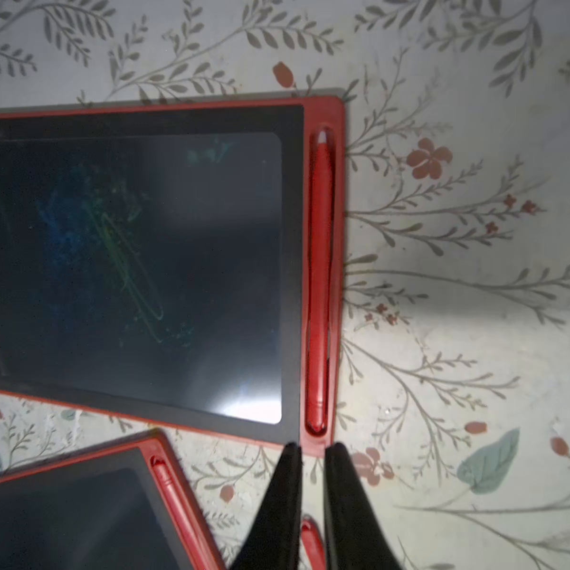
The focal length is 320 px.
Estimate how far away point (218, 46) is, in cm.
12.7
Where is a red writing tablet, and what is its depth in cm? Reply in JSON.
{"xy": [143, 232], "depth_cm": 14.8}
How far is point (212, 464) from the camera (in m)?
0.168
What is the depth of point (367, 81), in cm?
11.8
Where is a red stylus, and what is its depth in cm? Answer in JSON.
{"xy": [320, 188], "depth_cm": 12.5}
